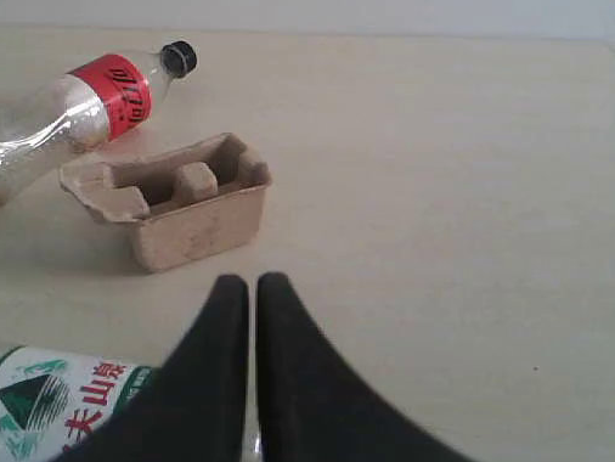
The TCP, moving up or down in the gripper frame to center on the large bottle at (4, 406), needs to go 9.8cm down.
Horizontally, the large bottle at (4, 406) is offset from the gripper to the left.
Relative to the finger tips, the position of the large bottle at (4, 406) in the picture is lower.
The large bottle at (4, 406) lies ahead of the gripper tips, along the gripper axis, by 8.3cm.
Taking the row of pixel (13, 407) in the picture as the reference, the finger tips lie above it.
